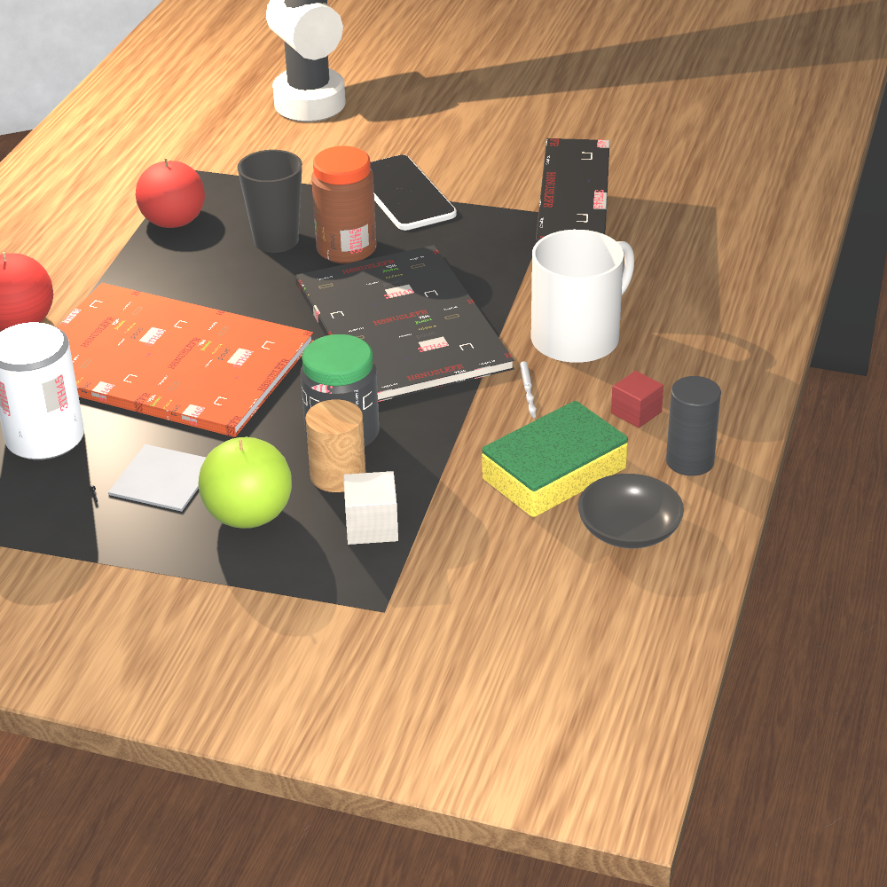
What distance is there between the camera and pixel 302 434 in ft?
5.660

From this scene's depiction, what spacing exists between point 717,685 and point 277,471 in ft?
1.377

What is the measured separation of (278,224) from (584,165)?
335 millimetres

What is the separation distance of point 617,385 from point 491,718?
412mm

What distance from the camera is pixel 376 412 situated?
1697 mm

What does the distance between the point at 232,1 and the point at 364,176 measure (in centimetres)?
69.0

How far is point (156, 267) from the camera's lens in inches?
77.05

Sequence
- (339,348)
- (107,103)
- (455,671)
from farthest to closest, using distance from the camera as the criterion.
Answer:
(107,103) → (339,348) → (455,671)

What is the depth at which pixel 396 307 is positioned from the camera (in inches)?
73.59

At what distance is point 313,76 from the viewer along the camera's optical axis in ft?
7.170

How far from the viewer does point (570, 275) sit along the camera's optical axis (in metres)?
1.847

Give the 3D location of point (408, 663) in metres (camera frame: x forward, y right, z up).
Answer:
(1.486, -0.029, -0.179)

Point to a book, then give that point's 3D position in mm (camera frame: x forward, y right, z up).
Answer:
(407, 320), at (1850, -36, 124)

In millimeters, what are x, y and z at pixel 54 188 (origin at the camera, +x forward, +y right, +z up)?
(2092, -446, 292)

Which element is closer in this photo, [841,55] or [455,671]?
[455,671]

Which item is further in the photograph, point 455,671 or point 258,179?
point 258,179

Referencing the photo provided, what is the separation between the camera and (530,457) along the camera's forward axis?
5.362ft

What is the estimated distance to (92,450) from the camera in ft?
5.615

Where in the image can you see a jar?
(341, 377)
